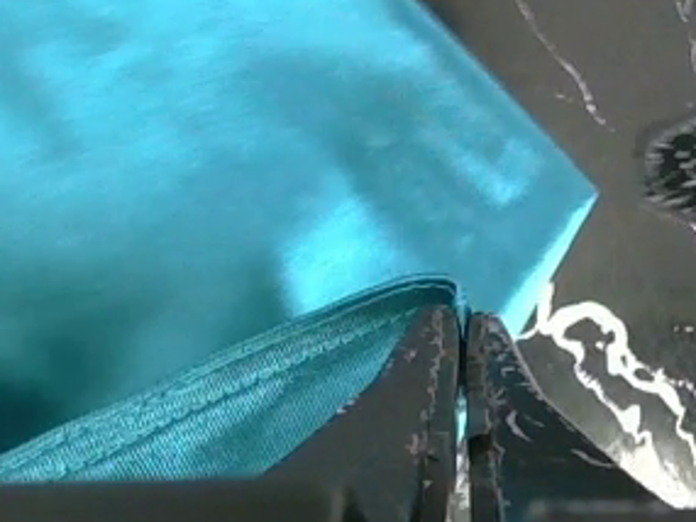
Is the surface at (589, 120) further away from the camera than the surface at (35, 501)? Answer: Yep.
Is the surface at (159, 259) more distant from the camera than 10 cm? Answer: Yep.
The surface at (604, 93) from the surface at (323, 20), distance? Answer: 8.7 cm.
nearer the camera? the surface at (604, 93) or the surface at (247, 174) Answer: The surface at (247, 174).
